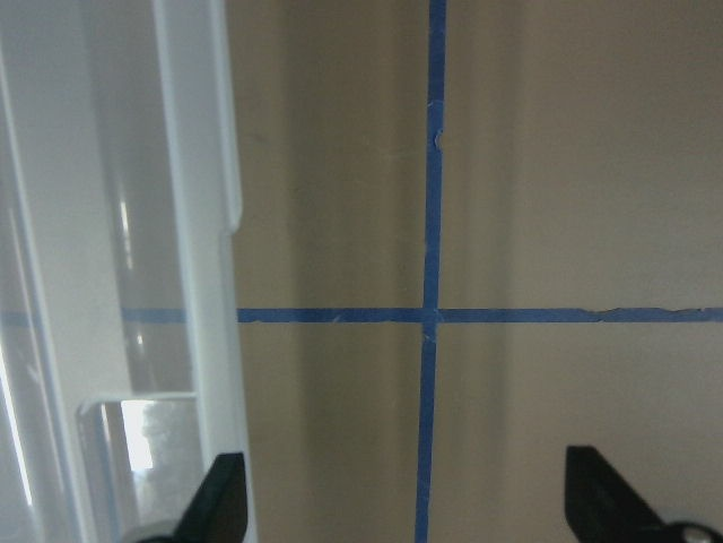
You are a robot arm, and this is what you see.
**Question:** Depth comparison between pixel (606, 413) and pixel (88, 125): which is farther?
1. pixel (88, 125) 2. pixel (606, 413)
**Answer:** 2

**Question:** Need depth of pixel (601, 363) from the camera.
1. 14.3 inches 2. 6.6 inches 3. 31.1 inches 4. 3.0 inches
**Answer:** 1

**Question:** When you look at this picture and think about how far things are from the camera, which would you say is nearer, pixel (453, 525) or pixel (383, 43)?
1. pixel (383, 43) 2. pixel (453, 525)
**Answer:** 1

**Question:** What is the depth value of pixel (462, 93)?
1. 23.2 inches 2. 12.5 inches
**Answer:** 2

**Question:** For this image, determine the depth of pixel (288, 57).
1. 3.1 inches 2. 1.6 inches 3. 12.3 inches 4. 6.2 inches
**Answer:** 3

